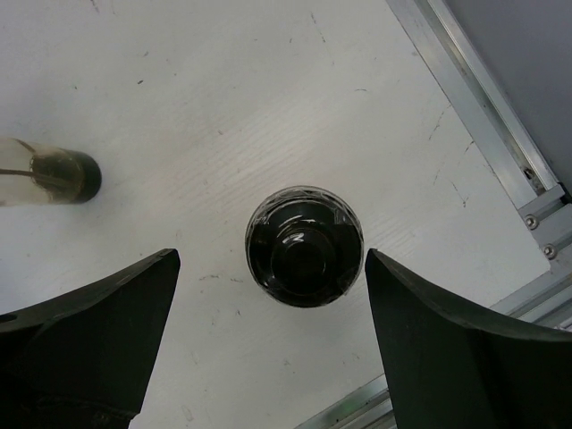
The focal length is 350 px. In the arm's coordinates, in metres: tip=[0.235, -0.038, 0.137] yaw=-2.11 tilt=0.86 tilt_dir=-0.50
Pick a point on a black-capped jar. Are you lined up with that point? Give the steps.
Black-capped jar: at (305, 246)
Going straight down, the gripper lands at: (271, 257)
Gap right in the image ≈ 0.014 m
Gap up in the image ≈ 0.005 m
Image right, in the arm's axes = (cos(yaw), sin(yaw)) = (cos(-2.11), sin(-2.11)) = (-0.513, -0.858)
Image up, in the arm's axes = (-sin(yaw), cos(yaw)) = (0.858, -0.513)
Move = gap right × image right + gap up × image up = 0.014 × (-0.513, -0.858) + 0.005 × (0.858, -0.513) = (-0.003, -0.015) m
Goal = tip + move = (0.235, -0.038) + (-0.003, -0.015) = (0.232, -0.053) m
Distance to move = √((-0.003)² + (-0.015)²) = 0.015 m
Lined up (within 0.02 m)? 0.015 < 0.02, so yes
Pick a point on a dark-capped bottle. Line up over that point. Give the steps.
Dark-capped bottle: at (54, 173)
Going straight down, the gripper lands at: (271, 257)
Gap right in the image ≈ -0.147 m
Gap up in the image ≈ 0.043 m
Image right, in the arm's axes = (cos(yaw), sin(yaw)) = (cos(-2.11), sin(-2.11)) = (-0.513, -0.858)
Image up, in the arm's axes = (-sin(yaw), cos(yaw)) = (0.858, -0.513)
Move = gap right × image right + gap up × image up = -0.147 × (-0.513, -0.858) + 0.043 × (0.858, -0.513) = (0.112, 0.104) m
Goal = tip + move = (0.235, -0.038) + (0.112, 0.104) = (0.347, 0.066) m
Distance to move = √(0.112² + 0.104²) = 0.153 m
Lined up before moving (within 0.02 m)? 0.153 ≥ 0.02, so no
